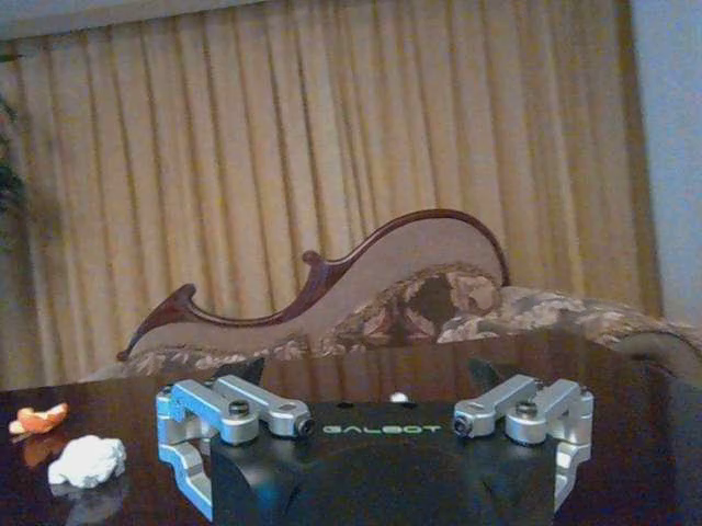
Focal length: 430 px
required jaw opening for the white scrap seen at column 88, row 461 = 4.3 cm
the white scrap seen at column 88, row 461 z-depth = 33.6 cm
